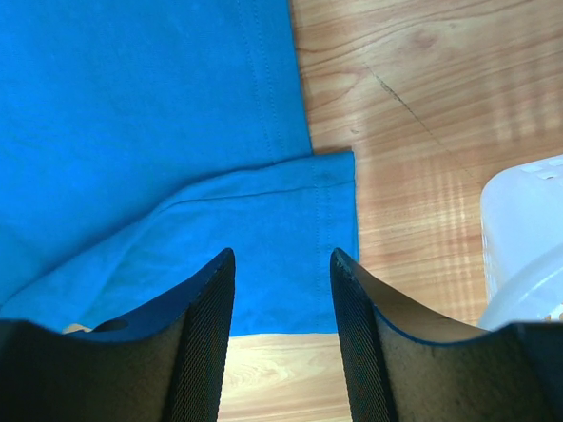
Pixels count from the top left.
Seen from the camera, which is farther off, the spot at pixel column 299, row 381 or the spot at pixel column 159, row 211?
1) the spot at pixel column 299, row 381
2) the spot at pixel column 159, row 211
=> 1) the spot at pixel column 299, row 381
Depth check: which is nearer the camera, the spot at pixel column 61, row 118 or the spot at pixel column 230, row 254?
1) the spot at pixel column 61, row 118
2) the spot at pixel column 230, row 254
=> 2) the spot at pixel column 230, row 254
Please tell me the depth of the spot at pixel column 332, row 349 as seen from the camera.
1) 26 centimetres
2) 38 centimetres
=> 1) 26 centimetres
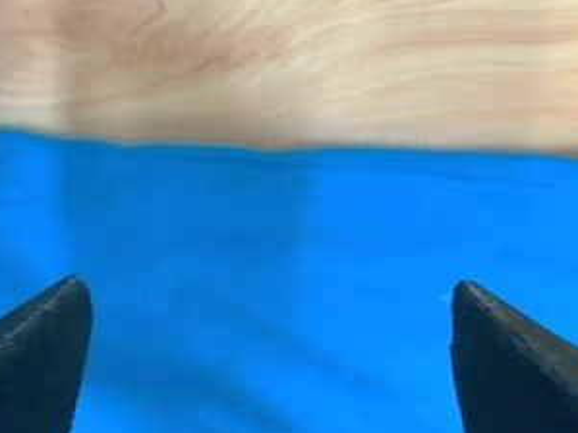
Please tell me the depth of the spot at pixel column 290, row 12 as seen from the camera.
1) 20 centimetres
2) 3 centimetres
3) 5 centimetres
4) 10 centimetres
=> 1) 20 centimetres
